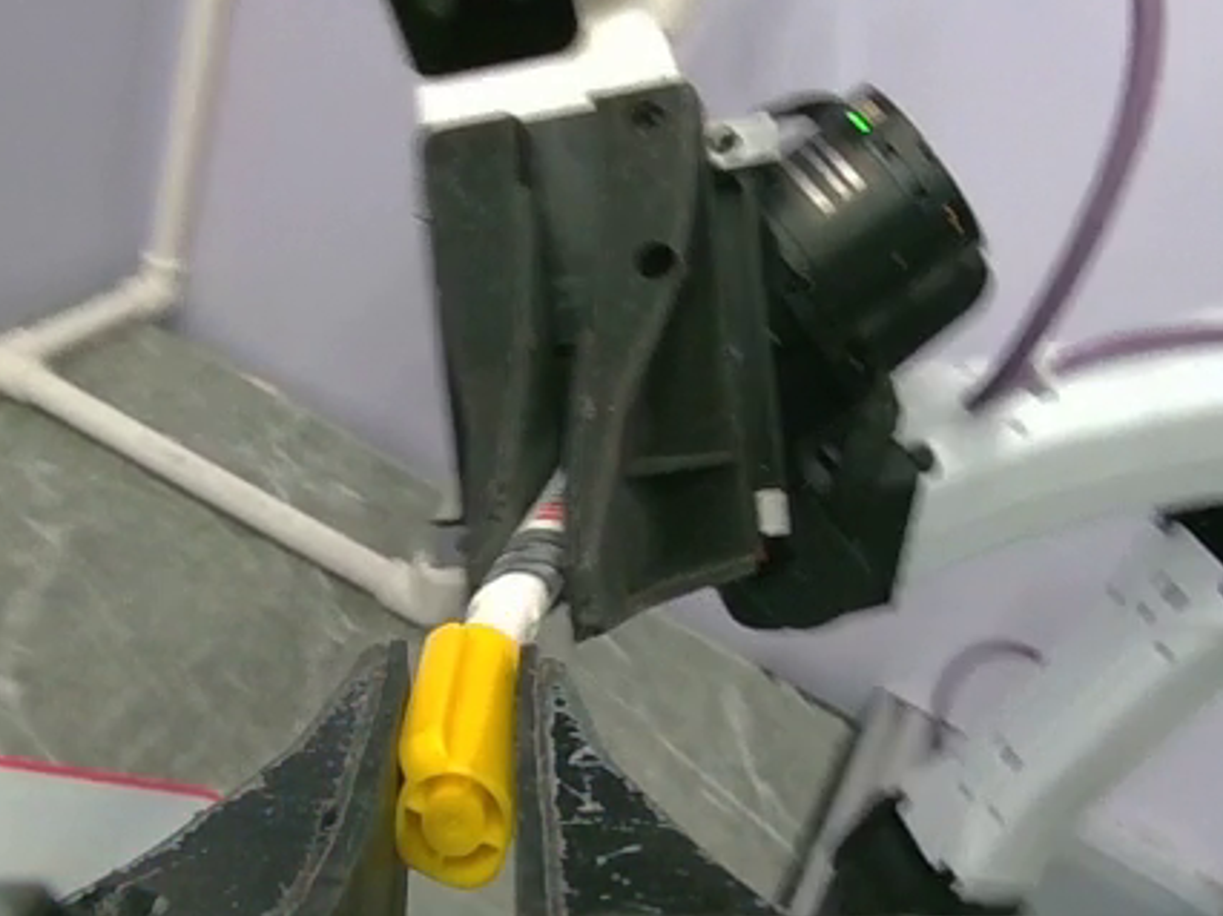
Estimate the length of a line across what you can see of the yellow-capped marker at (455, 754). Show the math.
True size ≈ 1.0 cm
Edges: (399, 752), (511, 756)
Size in the image = √((511 − 399)² + (756 − 752)²) = 112 px
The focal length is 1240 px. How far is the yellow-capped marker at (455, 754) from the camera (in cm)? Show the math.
Depth = focal length × true size / size in the image = 1240 × 1.0 / 112 = 11.1 cm
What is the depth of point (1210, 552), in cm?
49.4
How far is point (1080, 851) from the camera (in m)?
0.866
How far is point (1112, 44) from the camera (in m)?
0.701
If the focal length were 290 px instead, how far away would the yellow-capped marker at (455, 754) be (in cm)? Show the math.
Depth = focal length × true size / size in the image = 290 × 1.0 / 112 = 2.6 cm
